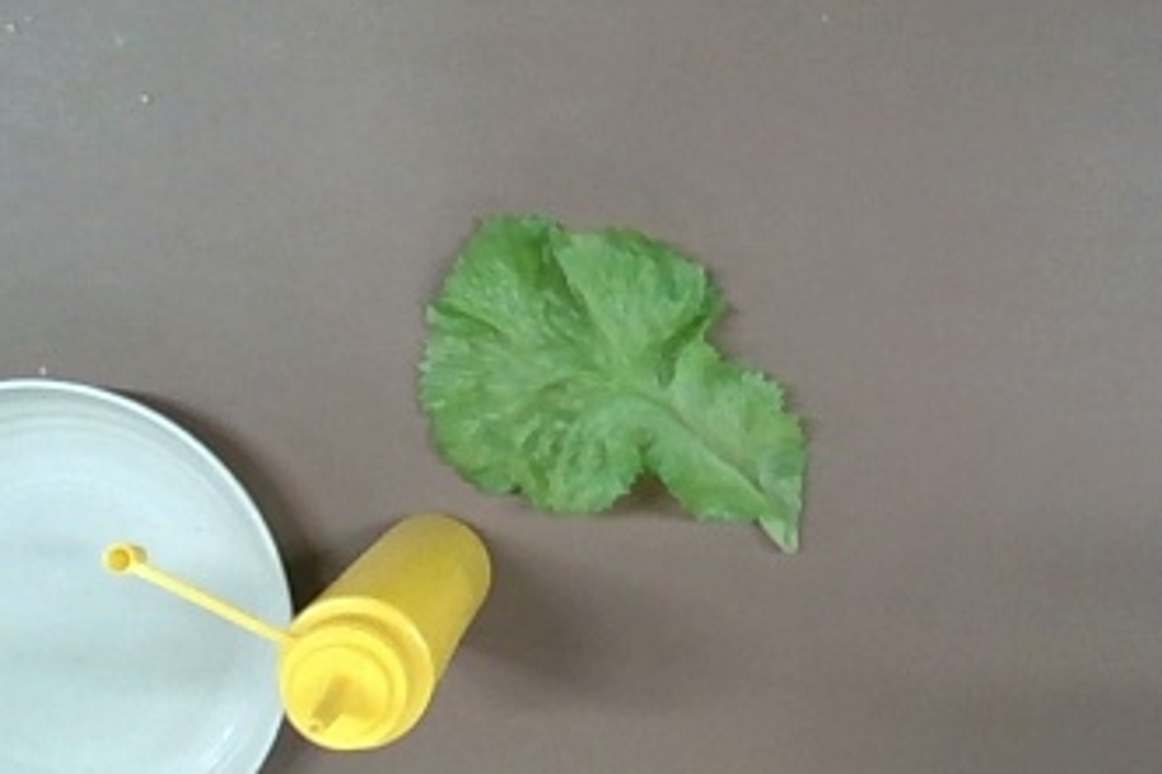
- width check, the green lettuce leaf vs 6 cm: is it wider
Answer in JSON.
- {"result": true}
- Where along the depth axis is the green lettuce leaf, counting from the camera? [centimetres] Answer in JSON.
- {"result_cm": 53.3}
